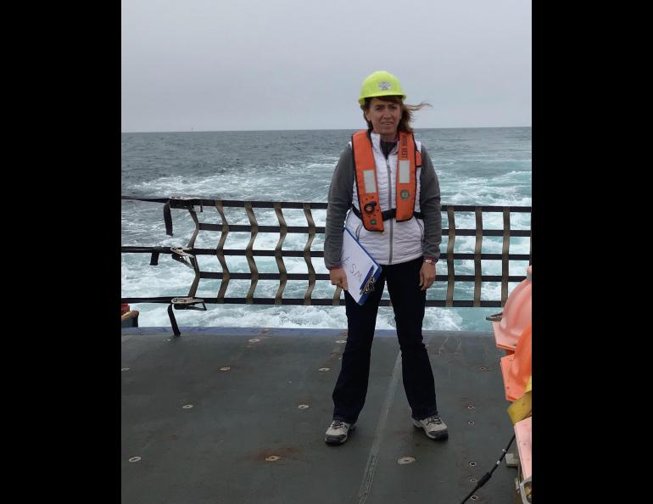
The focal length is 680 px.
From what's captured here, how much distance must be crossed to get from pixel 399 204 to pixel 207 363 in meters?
2.50

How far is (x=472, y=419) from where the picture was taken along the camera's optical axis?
4.16 metres

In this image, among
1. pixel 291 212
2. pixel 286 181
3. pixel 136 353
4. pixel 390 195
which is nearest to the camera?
pixel 390 195

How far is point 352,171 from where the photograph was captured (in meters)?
3.54

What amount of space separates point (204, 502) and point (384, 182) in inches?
71.1

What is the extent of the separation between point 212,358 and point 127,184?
28435 millimetres

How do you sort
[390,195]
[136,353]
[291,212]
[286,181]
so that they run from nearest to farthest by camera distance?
1. [390,195]
2. [136,353]
3. [291,212]
4. [286,181]

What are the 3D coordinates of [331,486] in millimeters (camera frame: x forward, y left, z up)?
(3398, -23, -1166)

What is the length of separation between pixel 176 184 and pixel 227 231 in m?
25.6

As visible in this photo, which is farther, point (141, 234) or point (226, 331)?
point (141, 234)

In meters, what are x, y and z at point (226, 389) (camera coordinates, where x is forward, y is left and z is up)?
(4.83, 0.71, -0.97)

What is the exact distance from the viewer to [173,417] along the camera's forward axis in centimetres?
436

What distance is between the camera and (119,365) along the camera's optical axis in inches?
39.1

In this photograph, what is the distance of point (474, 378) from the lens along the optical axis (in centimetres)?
484

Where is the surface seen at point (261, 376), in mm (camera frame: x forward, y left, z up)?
(5047, 479, -917)

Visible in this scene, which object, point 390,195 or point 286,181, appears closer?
point 390,195

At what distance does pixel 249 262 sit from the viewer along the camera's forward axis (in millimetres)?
6797

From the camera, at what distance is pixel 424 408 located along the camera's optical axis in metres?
3.91

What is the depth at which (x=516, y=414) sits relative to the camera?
2.04m

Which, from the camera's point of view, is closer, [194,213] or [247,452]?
[247,452]

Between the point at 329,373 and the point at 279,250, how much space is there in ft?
5.85

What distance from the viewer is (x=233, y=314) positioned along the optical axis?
12.2 metres

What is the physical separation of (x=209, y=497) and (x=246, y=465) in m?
0.37
